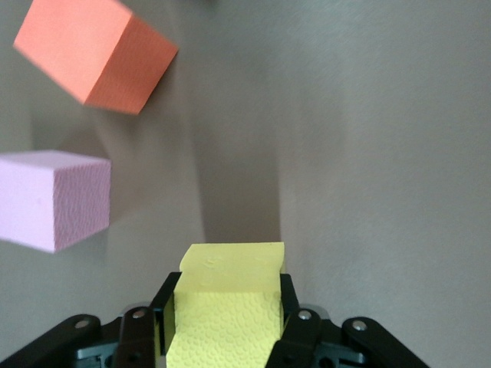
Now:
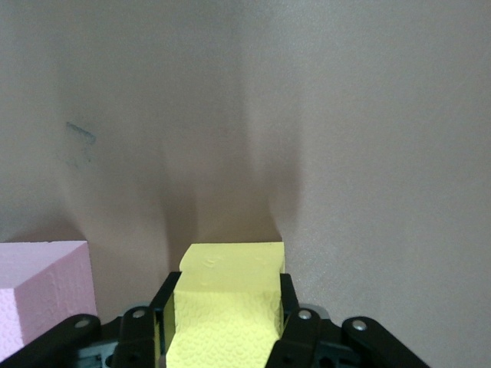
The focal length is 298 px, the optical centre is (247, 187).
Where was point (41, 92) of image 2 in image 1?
[22, 336]
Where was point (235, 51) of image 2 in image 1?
hidden
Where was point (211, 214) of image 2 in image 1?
out of view
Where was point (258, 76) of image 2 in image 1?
hidden
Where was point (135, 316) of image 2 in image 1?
on the gripper
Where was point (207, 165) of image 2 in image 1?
out of view
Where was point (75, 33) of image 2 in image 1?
[35, 308]
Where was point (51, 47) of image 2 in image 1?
[24, 314]
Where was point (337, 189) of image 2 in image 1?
out of view
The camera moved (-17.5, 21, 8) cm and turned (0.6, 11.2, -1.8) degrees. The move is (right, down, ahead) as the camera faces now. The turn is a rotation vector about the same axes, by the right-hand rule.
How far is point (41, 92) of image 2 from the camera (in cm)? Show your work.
Same point in image 1: (22, 336)
Lens distortion: small
Corrected for the turn = (22, 336) rotated by (-0.6, -11.2, 1.8) degrees = (-95, 361)
Disparity in y = 361 - 92 = 269 px
Pixels from centre = 361 - 187 = 174 px
Depth = (focal length * move down - pixels from centre * move ahead) / disparity = (298 * 21 - 174 * 8) / 269 = (6258 - 1392) / 269 = 4866 / 269 = 18.1 cm
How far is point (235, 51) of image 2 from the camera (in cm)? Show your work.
Same point in image 1: hidden, so can't triangulate
Depth ~ 17.2 cm
